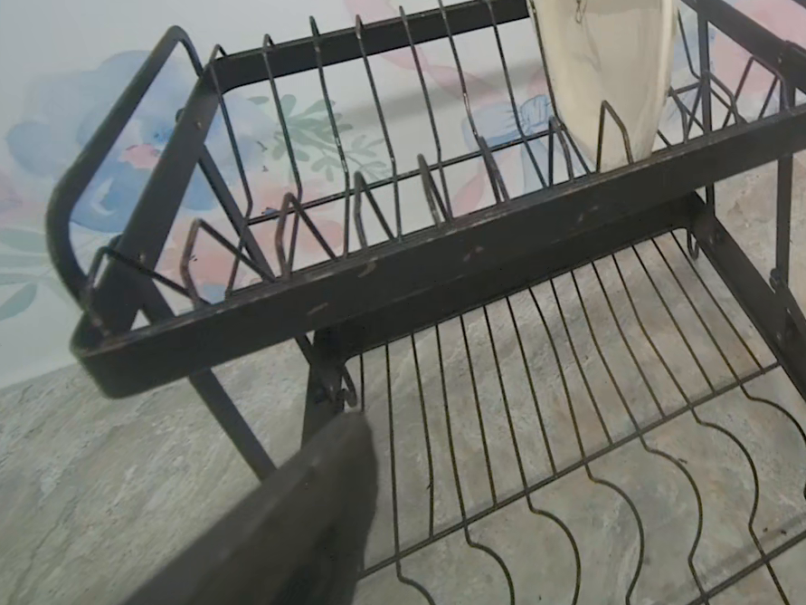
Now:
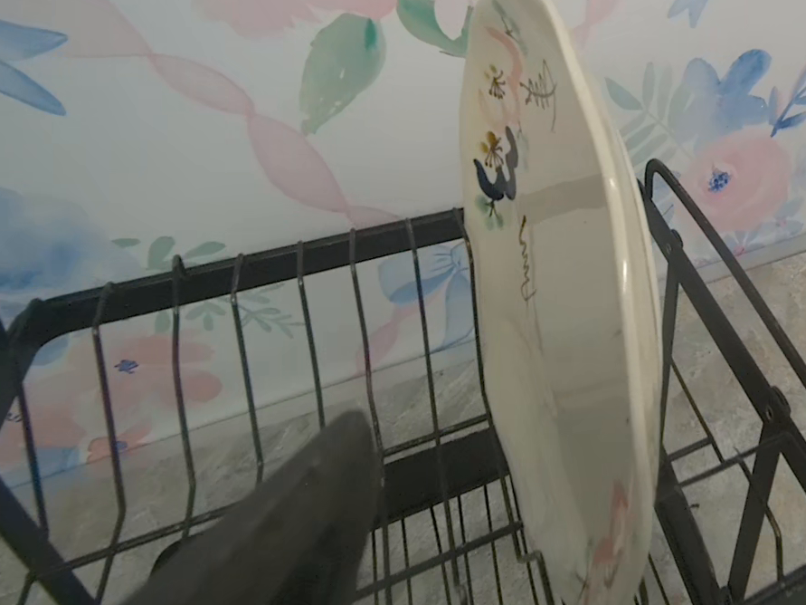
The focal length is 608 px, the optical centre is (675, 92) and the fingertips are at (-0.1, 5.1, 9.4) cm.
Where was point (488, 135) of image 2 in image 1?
out of view
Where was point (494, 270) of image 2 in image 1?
[553, 23]
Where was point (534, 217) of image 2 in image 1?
out of view
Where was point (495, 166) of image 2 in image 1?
out of view
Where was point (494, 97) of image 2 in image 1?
out of view
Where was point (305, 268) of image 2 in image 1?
[413, 37]
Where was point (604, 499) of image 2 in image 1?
[632, 47]
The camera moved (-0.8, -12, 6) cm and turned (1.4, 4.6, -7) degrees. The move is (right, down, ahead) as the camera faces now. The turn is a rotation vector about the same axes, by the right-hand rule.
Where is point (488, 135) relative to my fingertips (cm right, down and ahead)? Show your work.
Match in image 1: out of view, so can't triangulate
Estimated depth ≈ 28.1 cm
Right of the camera ≈ -8.6 cm
Down from the camera ≈ 1.8 cm
Offset = (right, down, depth) − fingertips = (-8.6, 1.8, 28.1) − (-0.1, 5.1, 9.4) = (-8.5, -3.3, 18.7) cm
If I closed now, would that point be between the fingertips? no
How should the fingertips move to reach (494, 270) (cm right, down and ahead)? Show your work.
Match in image 1: (553, 23)
Lens distortion: small
Without the rotation = (553, 23) rotated by (-1.4, -4.6, 7) degrees = (510, 19)
Parallax in y = 19 − 270 = -251 px
Pixels from centre = 19 − 92 = -73 px
Depth = (focal length × move down − pixels from centre × move ahead) ÷ parallax = (608 × (-12) − (-73) × 6) ÷ (-251) = (-7296 − (-438)) ÷ (-251) = -6858 ÷ (-251) = 27.3 cm
Right of the camera ≈ -8.1 cm
Down from the camera ≈ 7.4 cm
Offset = (right, down, depth) − fingertips = (-8.1, 7.4, 27.3) − (-0.1, 5.1, 9.4) = (-8.0, 2.3, 17.9) cm
If I closed now, would that point be between the fingertips? no
